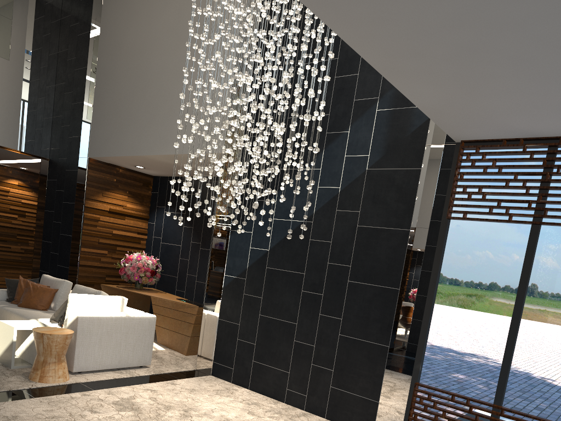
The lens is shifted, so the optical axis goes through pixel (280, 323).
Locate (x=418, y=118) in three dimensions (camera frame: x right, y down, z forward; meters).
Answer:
(1.27, -1.89, 4.34)

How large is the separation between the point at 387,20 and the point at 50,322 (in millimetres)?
5017

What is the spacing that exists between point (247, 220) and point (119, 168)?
12.7ft

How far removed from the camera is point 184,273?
833 centimetres

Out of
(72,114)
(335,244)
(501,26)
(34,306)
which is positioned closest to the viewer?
(501,26)

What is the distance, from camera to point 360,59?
15.5 feet

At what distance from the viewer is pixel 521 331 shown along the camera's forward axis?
12.5 ft

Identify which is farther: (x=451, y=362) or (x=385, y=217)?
(x=385, y=217)

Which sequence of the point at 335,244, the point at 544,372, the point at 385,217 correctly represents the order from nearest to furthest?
the point at 544,372, the point at 385,217, the point at 335,244

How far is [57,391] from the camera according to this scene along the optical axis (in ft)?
15.2

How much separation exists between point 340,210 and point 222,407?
236 centimetres

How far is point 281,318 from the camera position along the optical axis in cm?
535

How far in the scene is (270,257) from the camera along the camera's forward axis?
5.44 meters

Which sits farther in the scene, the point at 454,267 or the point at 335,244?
the point at 335,244

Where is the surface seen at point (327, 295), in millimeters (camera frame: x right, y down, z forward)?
(499, -304, 4970)

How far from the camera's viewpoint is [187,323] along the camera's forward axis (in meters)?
7.05

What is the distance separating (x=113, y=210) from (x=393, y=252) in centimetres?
571

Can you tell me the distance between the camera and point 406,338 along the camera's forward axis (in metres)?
4.44

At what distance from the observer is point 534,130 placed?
3.51m

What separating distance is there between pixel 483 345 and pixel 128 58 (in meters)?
6.57

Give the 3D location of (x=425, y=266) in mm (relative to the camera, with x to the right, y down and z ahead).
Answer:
(1329, -524, 4317)

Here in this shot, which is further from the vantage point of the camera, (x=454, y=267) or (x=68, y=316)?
(x=68, y=316)

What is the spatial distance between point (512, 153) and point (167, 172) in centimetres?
594
